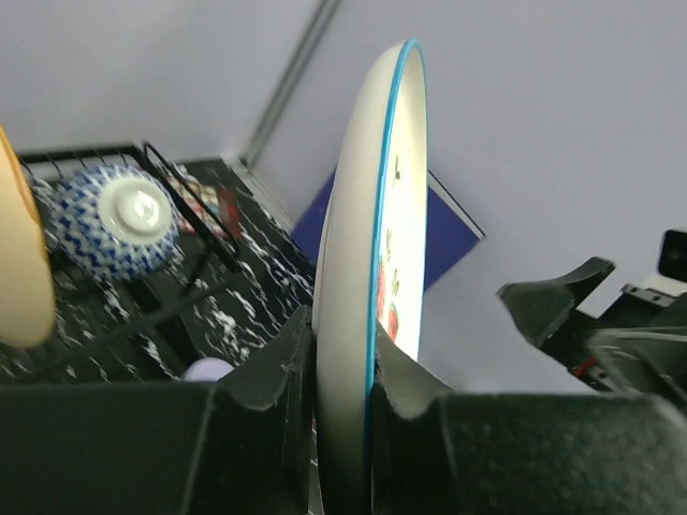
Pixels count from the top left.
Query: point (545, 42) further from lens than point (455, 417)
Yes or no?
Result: yes
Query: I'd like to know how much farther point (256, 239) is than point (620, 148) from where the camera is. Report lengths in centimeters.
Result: 22.0
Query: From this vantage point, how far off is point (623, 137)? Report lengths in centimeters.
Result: 61.2
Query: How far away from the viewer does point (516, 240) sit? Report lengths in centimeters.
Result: 73.8
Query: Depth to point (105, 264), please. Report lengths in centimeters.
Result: 37.6
